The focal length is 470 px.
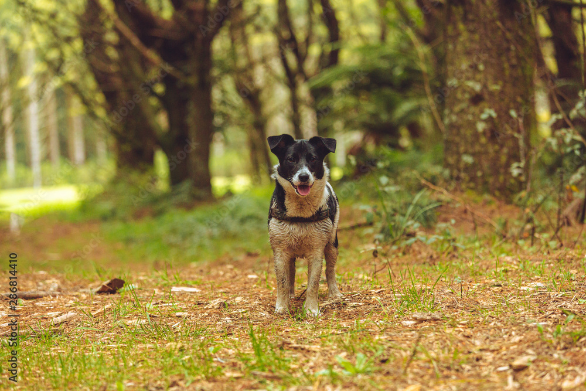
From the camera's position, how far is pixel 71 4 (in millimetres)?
18094

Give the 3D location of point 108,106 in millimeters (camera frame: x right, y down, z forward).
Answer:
(-6726, -3229, 17281)

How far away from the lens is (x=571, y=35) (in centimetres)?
1002

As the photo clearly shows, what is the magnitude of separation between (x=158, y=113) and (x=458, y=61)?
11591 millimetres

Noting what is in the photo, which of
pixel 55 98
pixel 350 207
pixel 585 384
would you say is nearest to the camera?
pixel 585 384

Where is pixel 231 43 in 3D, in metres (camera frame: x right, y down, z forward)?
(-2.19, -5.42, 16.91)

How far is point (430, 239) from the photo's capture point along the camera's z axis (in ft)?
18.9

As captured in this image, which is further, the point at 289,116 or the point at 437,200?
the point at 289,116

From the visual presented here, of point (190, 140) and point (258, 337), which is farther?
point (190, 140)

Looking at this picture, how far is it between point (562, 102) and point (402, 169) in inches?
195

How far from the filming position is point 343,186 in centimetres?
1109

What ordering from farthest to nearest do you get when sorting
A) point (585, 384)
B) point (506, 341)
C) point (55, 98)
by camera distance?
point (55, 98) > point (506, 341) > point (585, 384)

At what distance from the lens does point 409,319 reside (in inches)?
150

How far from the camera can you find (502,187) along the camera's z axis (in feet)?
23.8

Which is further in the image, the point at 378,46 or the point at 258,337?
the point at 378,46

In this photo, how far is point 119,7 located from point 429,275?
41.4 feet

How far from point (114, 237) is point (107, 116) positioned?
20.2ft

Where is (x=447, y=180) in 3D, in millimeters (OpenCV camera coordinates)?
(2493, -236, 7617)

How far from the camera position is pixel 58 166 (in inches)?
1626

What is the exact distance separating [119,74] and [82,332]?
14.3 meters

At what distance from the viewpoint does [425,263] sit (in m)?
5.86

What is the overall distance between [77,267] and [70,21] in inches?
493

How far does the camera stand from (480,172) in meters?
7.30
